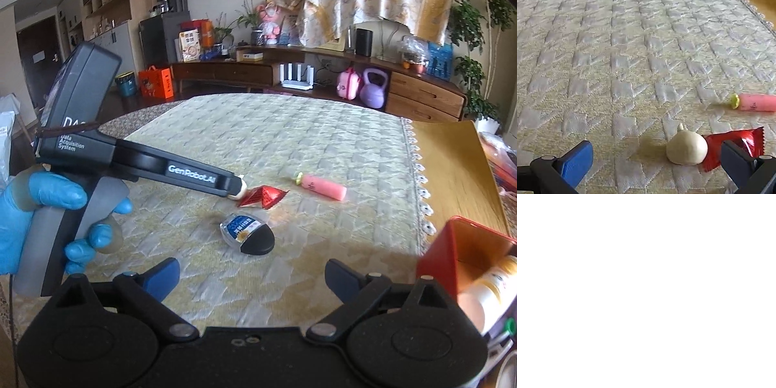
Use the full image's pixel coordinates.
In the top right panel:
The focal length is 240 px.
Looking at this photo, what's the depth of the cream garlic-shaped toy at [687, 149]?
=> About 17.0 centimetres
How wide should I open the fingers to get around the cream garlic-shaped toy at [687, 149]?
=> About 3.0 centimetres
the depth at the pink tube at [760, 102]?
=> About 22.6 centimetres
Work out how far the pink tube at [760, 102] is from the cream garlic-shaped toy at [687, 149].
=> About 10.4 centimetres
